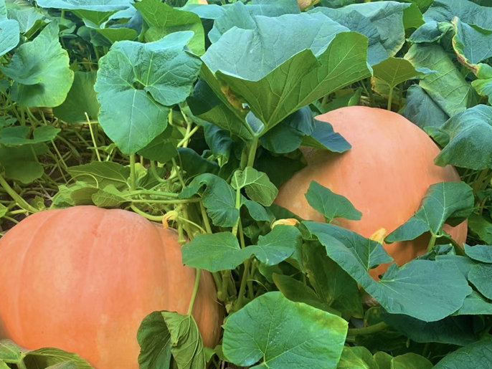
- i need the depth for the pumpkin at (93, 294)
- 1.75 m.
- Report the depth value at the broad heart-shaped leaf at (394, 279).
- 1.65 m.
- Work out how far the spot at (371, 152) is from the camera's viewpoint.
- 2.02 m.
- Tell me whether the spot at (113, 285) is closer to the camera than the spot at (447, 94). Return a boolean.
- True
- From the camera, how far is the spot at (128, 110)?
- 1.69 m.
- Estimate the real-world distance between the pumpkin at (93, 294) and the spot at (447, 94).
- 1.18 m.
